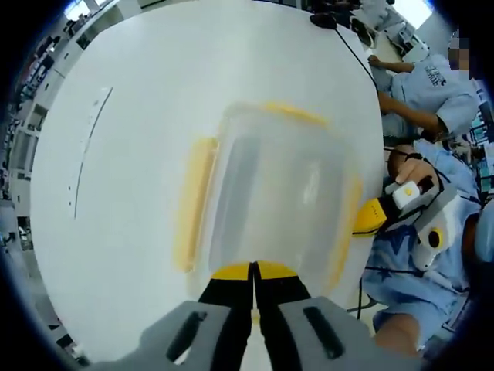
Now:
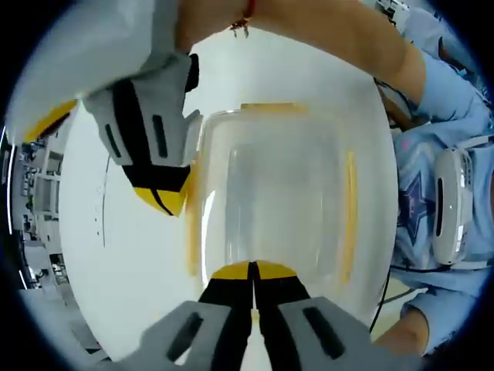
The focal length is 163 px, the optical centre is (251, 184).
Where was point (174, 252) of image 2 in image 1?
[162, 240]
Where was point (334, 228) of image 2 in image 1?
[325, 234]
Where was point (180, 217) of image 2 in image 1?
[175, 204]
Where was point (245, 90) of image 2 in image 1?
[265, 88]
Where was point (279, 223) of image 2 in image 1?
[278, 224]
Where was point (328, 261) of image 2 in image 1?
[315, 263]
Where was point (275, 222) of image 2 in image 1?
[275, 222]
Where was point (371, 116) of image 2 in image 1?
[370, 142]
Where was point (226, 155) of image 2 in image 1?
[237, 148]
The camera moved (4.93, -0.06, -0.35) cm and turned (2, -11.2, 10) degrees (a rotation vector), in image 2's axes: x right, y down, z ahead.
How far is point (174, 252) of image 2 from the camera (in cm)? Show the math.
Same point in image 1: (162, 240)
Lens distortion: too large to triangulate
Estimated depth ≈ 21.5 cm
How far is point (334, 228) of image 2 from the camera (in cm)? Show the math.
Same point in image 1: (325, 234)
Lens distortion: too large to triangulate
Estimated depth ≈ 18.6 cm
